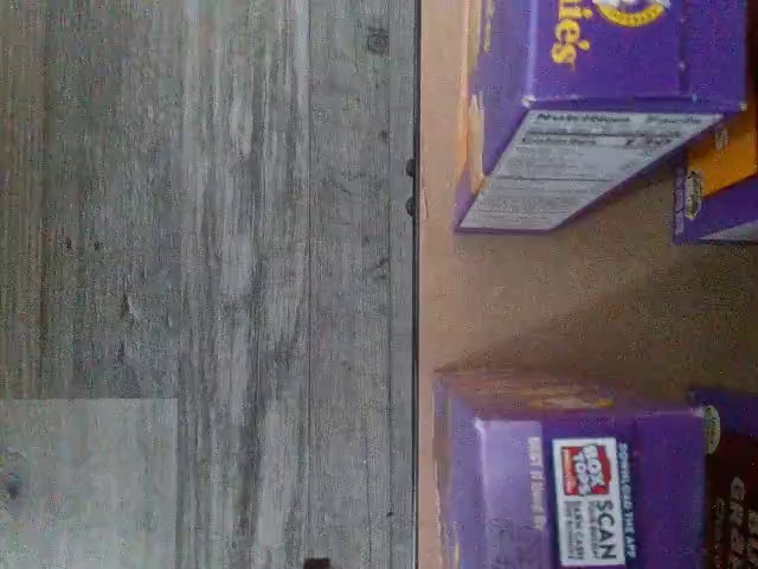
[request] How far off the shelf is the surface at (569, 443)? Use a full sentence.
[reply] The surface at (569, 443) is 8.0 in above the shelf.
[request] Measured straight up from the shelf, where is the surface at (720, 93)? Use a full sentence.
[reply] Measured up from the shelf, the surface at (720, 93) is at 7.9 in.
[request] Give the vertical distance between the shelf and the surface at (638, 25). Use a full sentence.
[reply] Measured up from the shelf, the surface at (638, 25) is at 8.0 in.
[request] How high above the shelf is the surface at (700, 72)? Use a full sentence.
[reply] Measured up from the shelf, the surface at (700, 72) is at 8.0 in.
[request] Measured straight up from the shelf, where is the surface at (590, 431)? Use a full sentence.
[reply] The surface at (590, 431) is 8.0 in above the shelf.
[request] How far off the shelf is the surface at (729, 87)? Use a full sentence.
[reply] Relative to the shelf, the height of the surface at (729, 87) is 7.9 in.
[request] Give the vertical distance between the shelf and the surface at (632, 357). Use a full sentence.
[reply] The surface at (632, 357) is 0.0 in above the shelf.
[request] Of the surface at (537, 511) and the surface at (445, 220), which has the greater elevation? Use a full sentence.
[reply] The one that's higher is the surface at (537, 511).
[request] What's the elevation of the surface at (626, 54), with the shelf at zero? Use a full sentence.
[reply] The surface at (626, 54) is 8.0 in above the shelf.
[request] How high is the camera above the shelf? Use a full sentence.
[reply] The camera is 13.8 in above the shelf.
